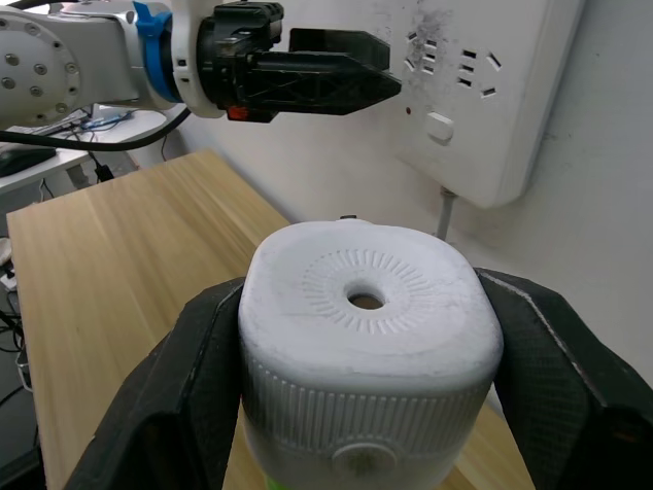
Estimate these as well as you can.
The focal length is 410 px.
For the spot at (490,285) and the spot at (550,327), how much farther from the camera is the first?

2.2 centimeters.

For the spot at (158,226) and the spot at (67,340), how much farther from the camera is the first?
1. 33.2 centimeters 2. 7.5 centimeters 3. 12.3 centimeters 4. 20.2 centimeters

3

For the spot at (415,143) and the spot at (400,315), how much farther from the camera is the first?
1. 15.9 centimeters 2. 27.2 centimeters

1

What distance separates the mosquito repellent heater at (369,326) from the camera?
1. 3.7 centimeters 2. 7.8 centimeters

2

